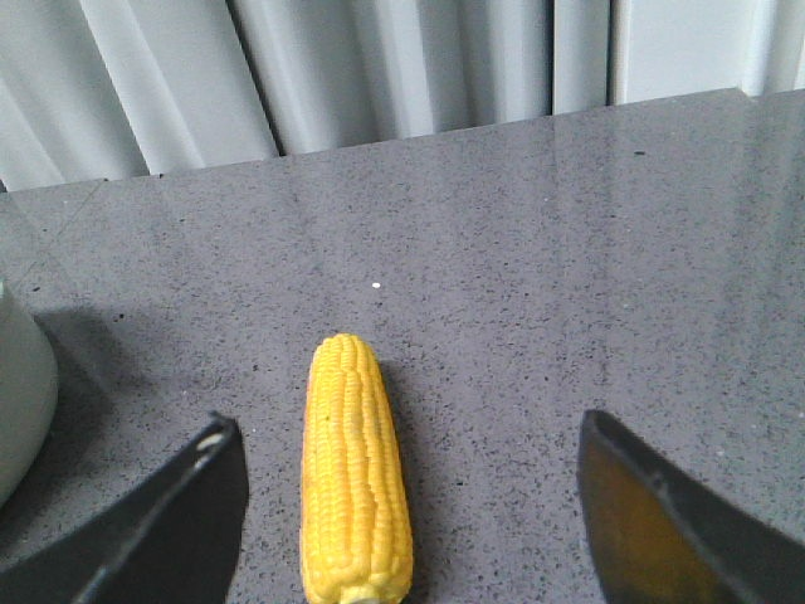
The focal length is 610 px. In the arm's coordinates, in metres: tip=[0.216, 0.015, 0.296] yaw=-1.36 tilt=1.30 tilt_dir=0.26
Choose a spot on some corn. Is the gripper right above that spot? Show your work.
Corn: at (355, 483)
Going straight down, the gripper lands: below the image
Error right in the image ≈ -0.050 m
Error up in the image ≈ 0.097 m
Image right, in the arm's axes = (cos(yaw), sin(yaw)) = (cos(-1.36), sin(-1.36)) = (0.209, -0.978)
Image up, in the arm's axes = (-sin(yaw), cos(yaw)) = (0.978, 0.209)
Move = error right · image right + error up · image up = -0.050 · (0.209, -0.978) + 0.097 · (0.978, 0.209) = (0.084, 0.069) m
Goal = tip + move = (0.216, 0.015) + (0.084, 0.069) = (0.300, 0.084) m
Length of the move = √(0.084² + 0.069²) = 0.109 m
Lined up (within 0.02 m)? 0.109 ≥ 0.02, so no
